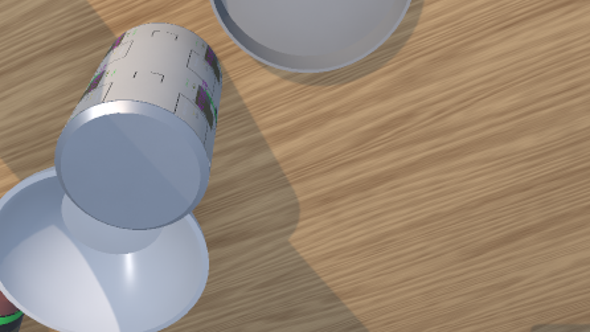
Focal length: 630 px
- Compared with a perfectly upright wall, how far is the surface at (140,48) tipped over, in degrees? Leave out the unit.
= 0
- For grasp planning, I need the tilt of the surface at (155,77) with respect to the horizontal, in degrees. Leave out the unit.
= 90
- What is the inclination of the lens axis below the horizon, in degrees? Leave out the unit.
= 57
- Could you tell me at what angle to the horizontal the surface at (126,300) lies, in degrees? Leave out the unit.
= 56
